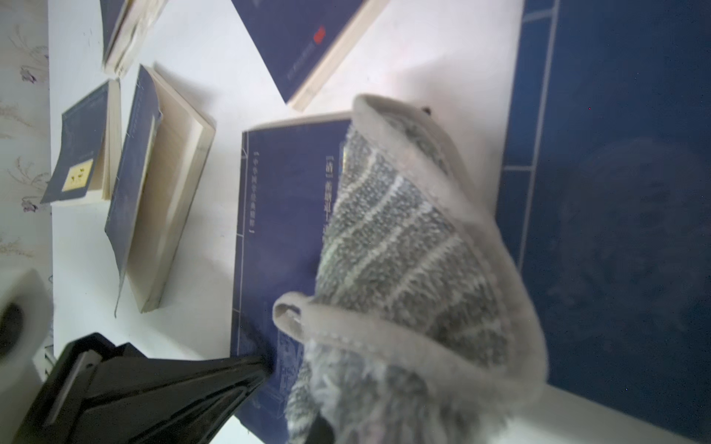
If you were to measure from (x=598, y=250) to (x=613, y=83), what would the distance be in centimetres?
4.8

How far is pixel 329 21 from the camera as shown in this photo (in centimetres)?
13.0

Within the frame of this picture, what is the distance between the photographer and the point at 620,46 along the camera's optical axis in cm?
7.4

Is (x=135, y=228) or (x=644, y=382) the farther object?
(x=135, y=228)

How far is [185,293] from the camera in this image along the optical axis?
216 mm

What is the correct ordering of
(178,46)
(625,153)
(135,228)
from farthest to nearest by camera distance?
(135,228), (178,46), (625,153)

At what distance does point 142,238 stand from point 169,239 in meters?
0.04

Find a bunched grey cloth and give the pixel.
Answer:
(404, 238)

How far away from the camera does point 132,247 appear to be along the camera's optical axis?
0.24 meters

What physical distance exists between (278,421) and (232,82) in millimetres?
215

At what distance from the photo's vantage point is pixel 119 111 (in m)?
0.28

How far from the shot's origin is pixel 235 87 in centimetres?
17.3

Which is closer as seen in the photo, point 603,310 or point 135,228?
point 603,310

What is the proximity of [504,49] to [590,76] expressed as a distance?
3.1 cm

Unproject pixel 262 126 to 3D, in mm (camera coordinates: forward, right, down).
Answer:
(160, -60, -57)

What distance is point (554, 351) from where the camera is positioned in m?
0.09

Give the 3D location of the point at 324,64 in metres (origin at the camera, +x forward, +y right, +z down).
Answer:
(0.133, -0.016, -0.078)

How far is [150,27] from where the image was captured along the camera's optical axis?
23.8 cm
